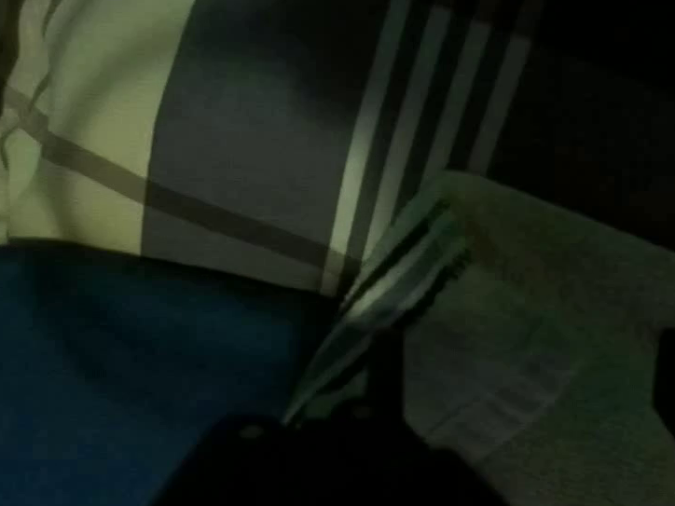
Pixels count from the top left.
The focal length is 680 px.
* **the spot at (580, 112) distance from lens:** 0.162 m
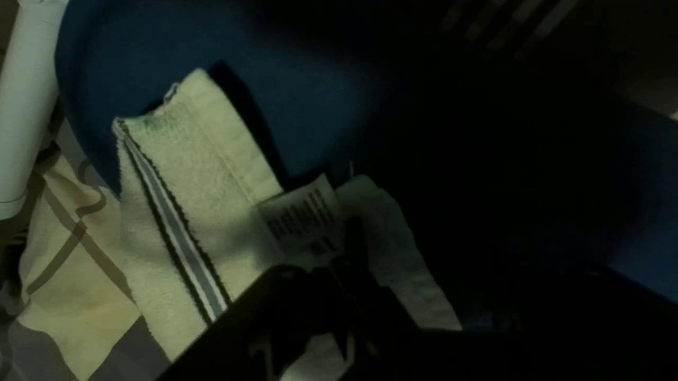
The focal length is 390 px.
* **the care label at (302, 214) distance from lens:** 0.164 m
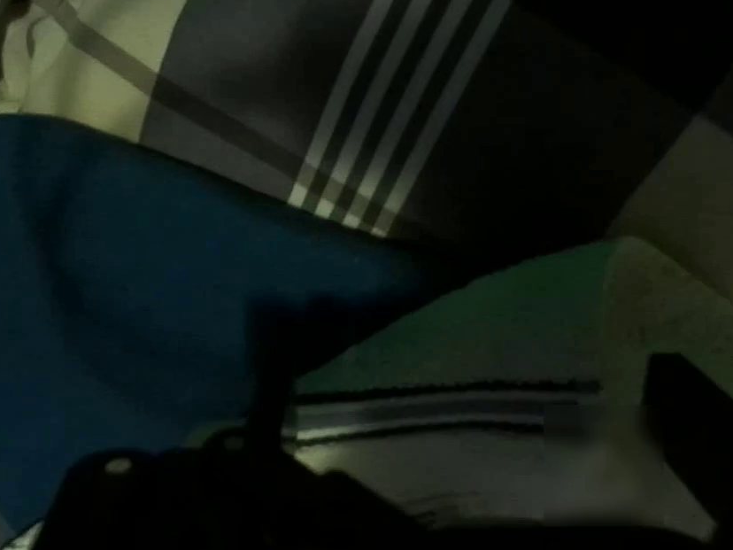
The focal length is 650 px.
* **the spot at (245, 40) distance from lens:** 0.211 m
